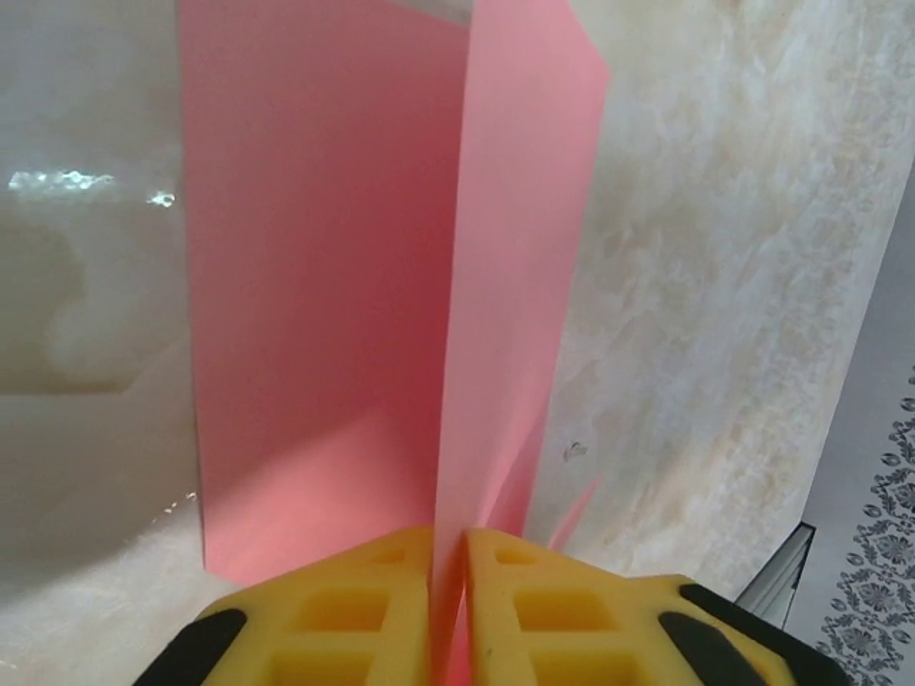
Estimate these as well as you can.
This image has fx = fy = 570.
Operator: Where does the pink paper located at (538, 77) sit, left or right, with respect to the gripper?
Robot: Right
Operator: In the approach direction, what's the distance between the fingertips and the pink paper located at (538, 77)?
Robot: ~6.4 centimeters
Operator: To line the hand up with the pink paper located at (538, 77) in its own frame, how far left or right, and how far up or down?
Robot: Right: 1.8 centimeters / up: 7.1 centimeters
